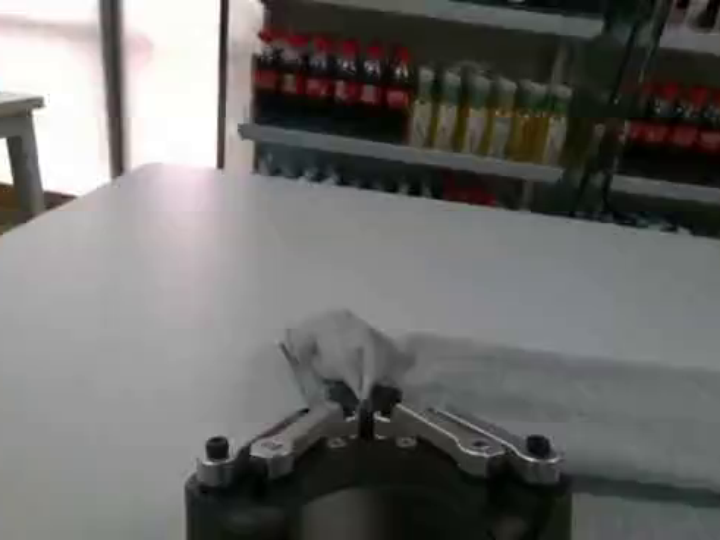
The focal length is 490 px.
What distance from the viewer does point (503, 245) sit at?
498mm

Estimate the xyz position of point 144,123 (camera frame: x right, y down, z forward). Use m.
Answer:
(-0.879, -0.594, 1.922)

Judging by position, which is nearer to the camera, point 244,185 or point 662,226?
point 244,185

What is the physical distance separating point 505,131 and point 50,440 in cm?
130.4

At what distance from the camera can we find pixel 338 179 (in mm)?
1448

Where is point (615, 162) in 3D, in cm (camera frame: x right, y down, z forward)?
(61.8, -26.2, 121.0)

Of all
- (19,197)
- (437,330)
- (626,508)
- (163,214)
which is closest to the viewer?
(626,508)

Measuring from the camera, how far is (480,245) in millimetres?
488

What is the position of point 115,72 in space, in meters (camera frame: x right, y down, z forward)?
(-0.954, -0.767, 1.830)

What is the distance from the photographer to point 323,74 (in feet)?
4.17

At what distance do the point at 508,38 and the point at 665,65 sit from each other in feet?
1.55

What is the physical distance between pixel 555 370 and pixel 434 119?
1.14 metres

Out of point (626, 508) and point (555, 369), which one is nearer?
point (626, 508)

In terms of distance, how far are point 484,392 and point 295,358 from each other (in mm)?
99

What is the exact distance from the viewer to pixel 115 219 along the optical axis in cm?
41.7

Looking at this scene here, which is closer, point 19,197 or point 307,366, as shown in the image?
point 307,366

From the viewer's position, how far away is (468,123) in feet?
4.29

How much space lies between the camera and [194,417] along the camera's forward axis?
0.712ft

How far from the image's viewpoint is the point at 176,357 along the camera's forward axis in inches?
10.06

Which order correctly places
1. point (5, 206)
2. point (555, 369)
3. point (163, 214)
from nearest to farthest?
point (555, 369)
point (163, 214)
point (5, 206)

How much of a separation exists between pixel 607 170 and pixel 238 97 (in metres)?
0.98

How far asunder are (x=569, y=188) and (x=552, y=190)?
0.358 ft

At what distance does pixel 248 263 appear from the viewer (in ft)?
1.23
